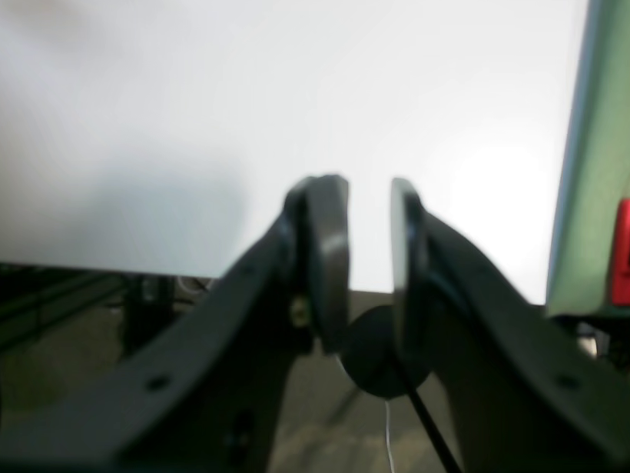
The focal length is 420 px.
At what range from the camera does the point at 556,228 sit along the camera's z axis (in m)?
0.198

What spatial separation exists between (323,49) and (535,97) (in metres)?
0.103

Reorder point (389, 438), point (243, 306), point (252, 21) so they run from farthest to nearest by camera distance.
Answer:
point (389, 438)
point (252, 21)
point (243, 306)

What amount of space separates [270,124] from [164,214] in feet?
0.207

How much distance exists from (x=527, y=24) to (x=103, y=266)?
0.227 metres

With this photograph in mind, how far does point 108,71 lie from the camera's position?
192 mm

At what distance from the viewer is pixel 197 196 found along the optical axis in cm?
20.1

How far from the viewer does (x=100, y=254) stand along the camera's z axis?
0.204 meters

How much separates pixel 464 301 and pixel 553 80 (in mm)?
169

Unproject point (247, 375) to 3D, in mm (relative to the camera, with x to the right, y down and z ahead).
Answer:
(-11, 24, 75)

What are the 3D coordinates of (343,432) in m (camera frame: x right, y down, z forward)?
(0.067, 0.437, 0.934)

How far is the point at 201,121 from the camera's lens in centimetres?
19.5

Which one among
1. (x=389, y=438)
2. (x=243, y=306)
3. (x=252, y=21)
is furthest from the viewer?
(x=389, y=438)

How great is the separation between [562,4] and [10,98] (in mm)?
249

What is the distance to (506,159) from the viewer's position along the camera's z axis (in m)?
0.195

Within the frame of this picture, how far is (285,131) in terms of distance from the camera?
0.194 meters

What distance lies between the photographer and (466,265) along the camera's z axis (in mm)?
82

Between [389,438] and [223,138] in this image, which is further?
[389,438]

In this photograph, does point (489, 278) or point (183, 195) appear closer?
point (489, 278)

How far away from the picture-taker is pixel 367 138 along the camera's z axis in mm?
194

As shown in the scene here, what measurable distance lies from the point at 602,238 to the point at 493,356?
171 millimetres

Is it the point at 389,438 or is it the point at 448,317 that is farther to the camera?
the point at 389,438

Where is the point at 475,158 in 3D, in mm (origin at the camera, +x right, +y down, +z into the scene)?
(77, -37, 195)
